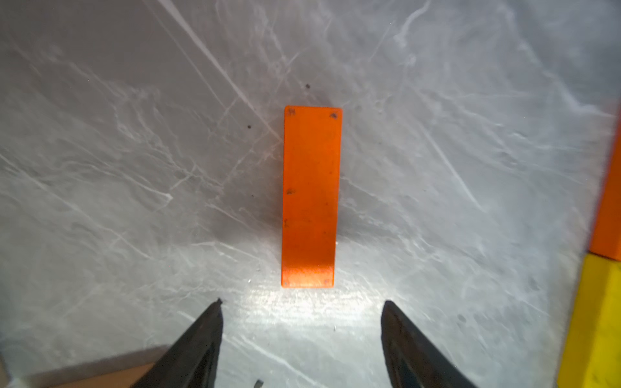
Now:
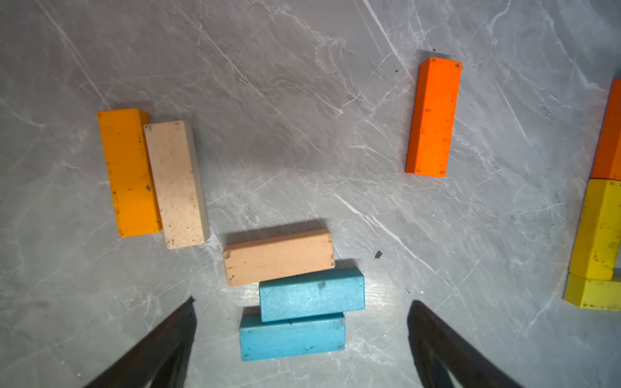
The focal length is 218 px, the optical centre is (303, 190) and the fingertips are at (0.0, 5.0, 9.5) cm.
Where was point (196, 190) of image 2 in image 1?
out of view
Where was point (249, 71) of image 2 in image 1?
[18, 154]
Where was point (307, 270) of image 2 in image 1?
out of view
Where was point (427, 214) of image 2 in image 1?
[325, 326]
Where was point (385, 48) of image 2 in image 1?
[225, 93]
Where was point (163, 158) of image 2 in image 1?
out of view
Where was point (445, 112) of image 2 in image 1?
[320, 190]
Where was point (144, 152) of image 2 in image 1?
out of view
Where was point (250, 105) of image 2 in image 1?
[30, 202]
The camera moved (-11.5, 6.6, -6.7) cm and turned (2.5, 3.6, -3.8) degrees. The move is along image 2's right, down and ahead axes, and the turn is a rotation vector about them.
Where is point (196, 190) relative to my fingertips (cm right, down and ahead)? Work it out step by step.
Same point in image 1: out of view, so can't triangulate
Depth by eye ~ 16.7 cm
Right of the camera = (x - centre x) * depth / focal length = (196 - 303) * 16.7 / 218 = -8.2 cm
Down from the camera = (y - centre y) * depth / focal length = (190 - 190) * 16.7 / 218 = 0.0 cm
Offset = (right, down, depth) - fingertips = (-8.2, 0.0, 16.7) - (0.0, 5.0, 9.5) = (-8.2, -5.0, 7.2) cm
Would closing now pinch that exact spot? no
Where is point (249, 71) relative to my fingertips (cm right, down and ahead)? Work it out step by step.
Same point in image 1: (18, 154)
Lens distortion: small
Without the rotation = (18, 154) rotated by (-2.5, -3.6, 3.8) degrees = (-17, 140)
Shift in x = -17 - 249 = -266 px
Pixels from centre = -17 - 303 = -320 px
Depth = (focal length * move right - pixels from centre * move ahead) / shift = (218 * (-11.5) - (-320) * (-6.7)) / (-266) = (-2507 - 2144) / (-266) = -4651 / (-266) = 17.5 cm
Right of the camera ~ -4.3 cm
Down from the camera ~ -9.0 cm
Offset = (right, down, depth) - fingertips = (-4.3, -9.0, 17.5) - (0.0, 5.0, 9.5) = (-4.3, -14.0, 8.0) cm
Would closing now pinch that exact spot? no
